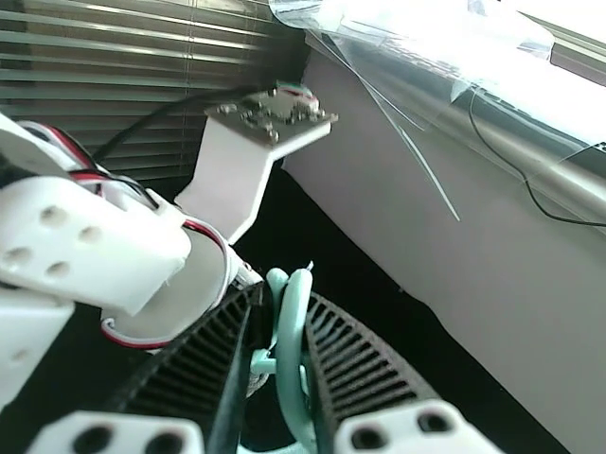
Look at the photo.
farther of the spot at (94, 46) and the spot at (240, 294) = the spot at (94, 46)
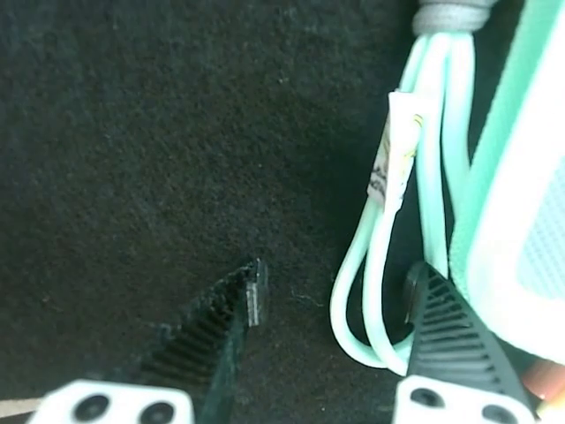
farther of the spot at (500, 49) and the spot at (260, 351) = the spot at (260, 351)
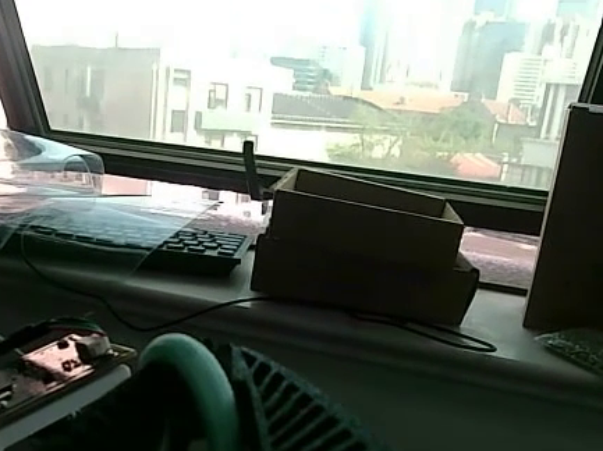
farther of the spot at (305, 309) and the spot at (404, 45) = the spot at (404, 45)
